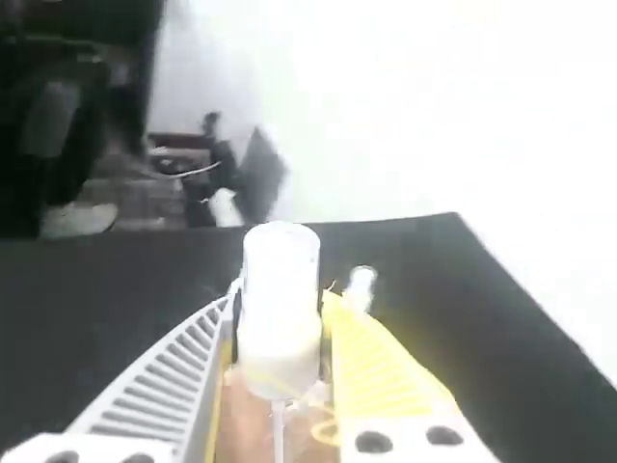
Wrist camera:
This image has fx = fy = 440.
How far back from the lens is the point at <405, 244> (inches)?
The camera is 27.6 in from the point at <405, 244>.
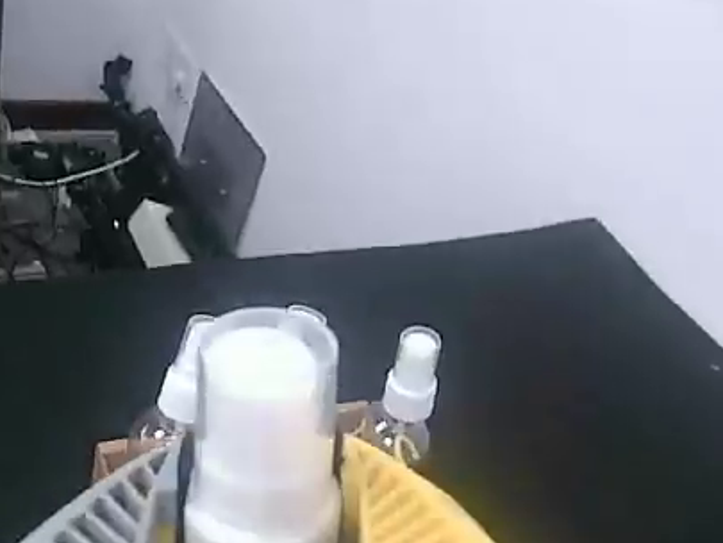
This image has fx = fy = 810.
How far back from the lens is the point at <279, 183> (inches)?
The camera is 51.1 in from the point at <279, 183>.
